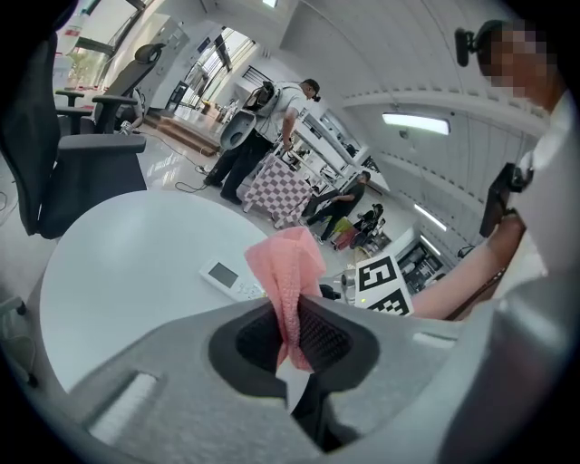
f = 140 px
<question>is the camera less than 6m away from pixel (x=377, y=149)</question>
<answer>yes</answer>
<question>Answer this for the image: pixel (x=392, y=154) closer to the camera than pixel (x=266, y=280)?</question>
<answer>no</answer>
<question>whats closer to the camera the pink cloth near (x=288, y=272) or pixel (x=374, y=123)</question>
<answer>the pink cloth near (x=288, y=272)</answer>
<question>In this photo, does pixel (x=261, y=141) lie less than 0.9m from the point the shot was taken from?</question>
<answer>no</answer>
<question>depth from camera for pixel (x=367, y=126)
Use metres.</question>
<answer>2.75m</answer>
